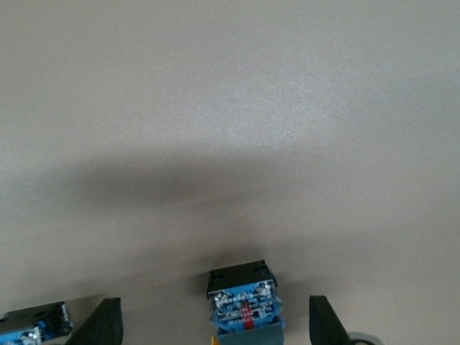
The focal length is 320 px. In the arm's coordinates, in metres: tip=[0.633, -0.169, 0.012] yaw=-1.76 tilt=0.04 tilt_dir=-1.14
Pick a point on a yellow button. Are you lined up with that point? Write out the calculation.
Yellow button: at (245, 313)
Spot straight below the gripper: (215, 302)
Offset right in the image ≈ 0.015 m
Offset up in the image ≈ -0.003 m
Image right, in the arm's axes = (cos(yaw), sin(yaw)) = (cos(-1.76), sin(-1.76)) = (-0.188, -0.982)
Image up, in the arm's axes = (-sin(yaw), cos(yaw)) = (0.982, -0.188)
Move = offset right × image right + offset up × image up = 0.015 × (-0.188, -0.982) + (-0.003) × (0.982, -0.188) = (-0.006, -0.014) m
Goal = tip + move = (0.633, -0.169) + (-0.006, -0.014) = (0.627, -0.183) m
Length of the move = √((-0.006)² + (-0.014)²) = 0.015 m
Lined up (within 0.02 m)? 0.015 < 0.02, so yes
